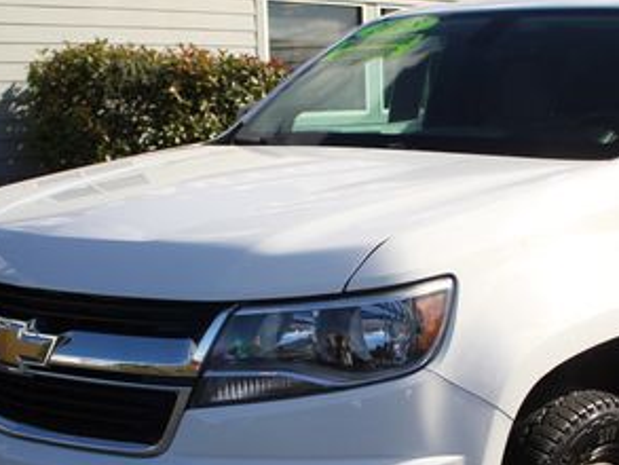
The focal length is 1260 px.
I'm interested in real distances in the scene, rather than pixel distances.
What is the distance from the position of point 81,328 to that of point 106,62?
26.4ft

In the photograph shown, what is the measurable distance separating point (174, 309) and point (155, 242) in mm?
202

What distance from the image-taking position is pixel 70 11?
37.3 feet

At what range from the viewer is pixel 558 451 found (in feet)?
9.54

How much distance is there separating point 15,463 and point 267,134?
184 cm

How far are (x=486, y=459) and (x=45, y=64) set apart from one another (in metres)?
8.81

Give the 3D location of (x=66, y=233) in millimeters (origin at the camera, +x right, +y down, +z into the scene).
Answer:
(-566, 4, 3030)

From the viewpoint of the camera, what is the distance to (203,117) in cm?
1087

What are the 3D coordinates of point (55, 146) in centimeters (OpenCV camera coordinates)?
(-207, -70, 1068)

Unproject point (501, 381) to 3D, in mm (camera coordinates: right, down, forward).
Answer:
(425, 330, 2761)

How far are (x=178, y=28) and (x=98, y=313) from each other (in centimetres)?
963

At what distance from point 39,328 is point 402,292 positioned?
33.8 inches

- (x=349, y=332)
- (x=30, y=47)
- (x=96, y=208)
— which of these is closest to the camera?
(x=349, y=332)

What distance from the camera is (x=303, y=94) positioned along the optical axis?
15.4 feet

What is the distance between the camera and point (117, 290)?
2.80 metres

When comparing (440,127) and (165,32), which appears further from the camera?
(165,32)

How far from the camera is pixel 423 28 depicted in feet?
14.9

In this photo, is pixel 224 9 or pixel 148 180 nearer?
pixel 148 180

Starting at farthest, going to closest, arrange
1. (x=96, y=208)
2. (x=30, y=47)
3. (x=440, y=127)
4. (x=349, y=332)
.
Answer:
(x=30, y=47)
(x=440, y=127)
(x=96, y=208)
(x=349, y=332)

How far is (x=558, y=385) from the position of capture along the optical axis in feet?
10.1

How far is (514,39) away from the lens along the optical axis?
4.17 m

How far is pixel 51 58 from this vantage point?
36.5 ft

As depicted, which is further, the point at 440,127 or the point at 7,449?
the point at 440,127
